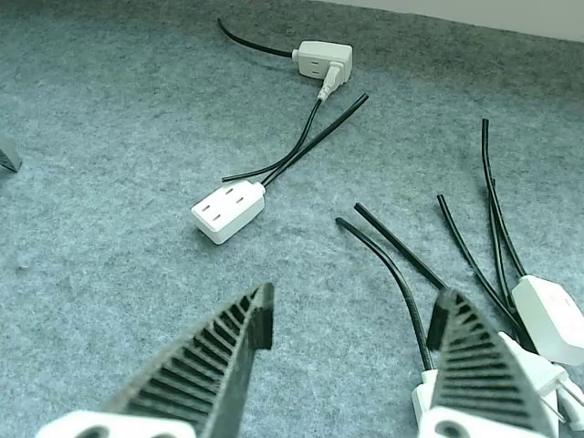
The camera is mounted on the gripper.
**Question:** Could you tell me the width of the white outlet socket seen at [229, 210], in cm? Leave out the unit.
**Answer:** 3.4

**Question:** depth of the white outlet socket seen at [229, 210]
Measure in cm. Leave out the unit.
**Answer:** 29.7

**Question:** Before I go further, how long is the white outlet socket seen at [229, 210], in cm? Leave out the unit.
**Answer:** 5.6

